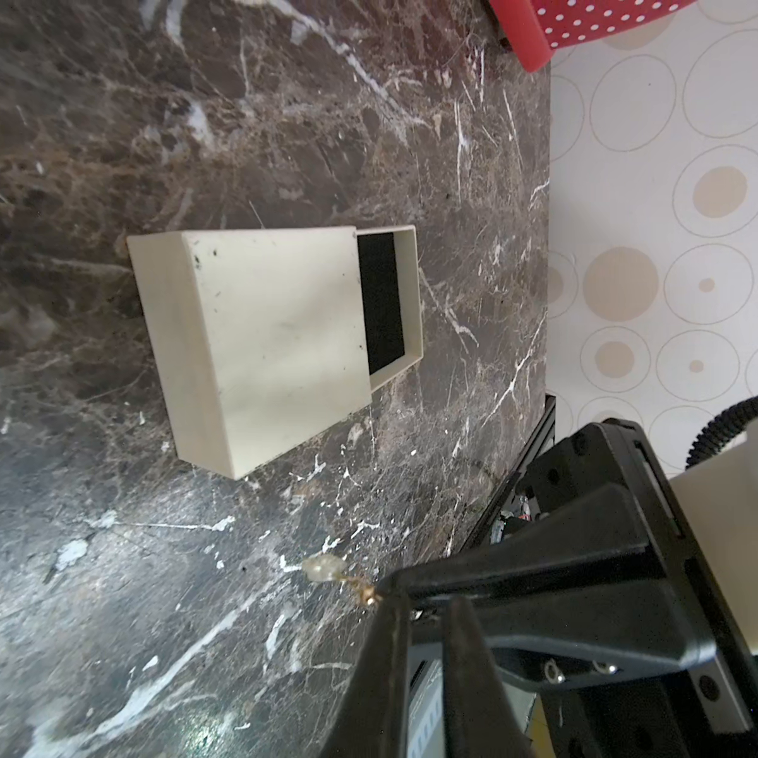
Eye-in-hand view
The camera sees the tabletop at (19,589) at a depth of 12.8 centimeters.
For the jewelry box, the width is 7.8 centimeters.
From the look of it, the jewelry box is 15.3 centimeters from the camera.
